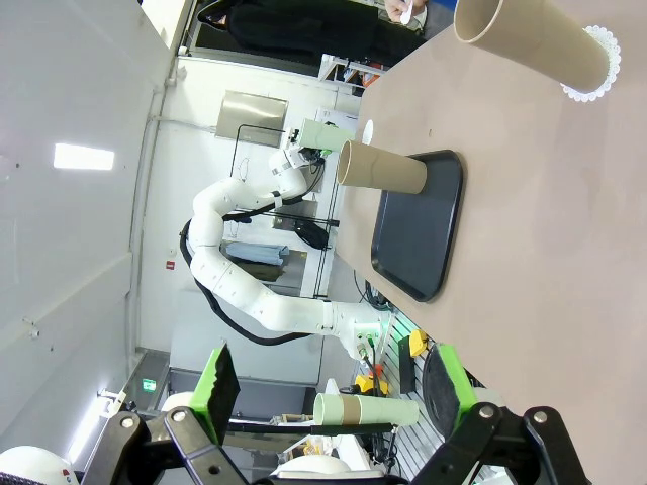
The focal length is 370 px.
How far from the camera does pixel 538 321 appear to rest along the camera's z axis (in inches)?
13.96

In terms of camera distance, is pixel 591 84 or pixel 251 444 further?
pixel 251 444

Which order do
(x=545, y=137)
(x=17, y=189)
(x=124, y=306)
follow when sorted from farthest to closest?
(x=124, y=306) > (x=17, y=189) > (x=545, y=137)

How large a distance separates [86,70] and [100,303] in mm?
2196

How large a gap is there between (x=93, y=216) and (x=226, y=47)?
8.856 feet

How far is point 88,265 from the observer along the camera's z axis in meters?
2.90

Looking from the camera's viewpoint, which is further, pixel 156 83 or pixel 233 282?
pixel 156 83

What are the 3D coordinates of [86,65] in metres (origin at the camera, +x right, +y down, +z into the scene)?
(-1.933, -1.491, 2.207)

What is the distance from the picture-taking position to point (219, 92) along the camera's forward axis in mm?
4060

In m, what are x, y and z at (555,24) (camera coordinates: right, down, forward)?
(0.202, -0.202, 0.236)

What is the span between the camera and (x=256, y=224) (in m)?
4.38

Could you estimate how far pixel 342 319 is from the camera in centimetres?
109.9

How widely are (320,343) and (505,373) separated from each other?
14.620ft

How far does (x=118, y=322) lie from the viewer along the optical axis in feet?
12.38

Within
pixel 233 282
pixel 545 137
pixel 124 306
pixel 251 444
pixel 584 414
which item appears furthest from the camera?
pixel 124 306

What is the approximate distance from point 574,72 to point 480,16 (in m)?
0.11

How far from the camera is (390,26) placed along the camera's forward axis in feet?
7.35

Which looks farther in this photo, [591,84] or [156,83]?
[156,83]

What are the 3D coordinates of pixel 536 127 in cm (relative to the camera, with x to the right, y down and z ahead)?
(25.8, -15.4, 38.7)

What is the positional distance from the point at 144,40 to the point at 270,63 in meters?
1.62

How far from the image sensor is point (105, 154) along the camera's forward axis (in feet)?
9.61

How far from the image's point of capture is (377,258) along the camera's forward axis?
2.810 feet

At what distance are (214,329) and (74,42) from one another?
11.690 ft
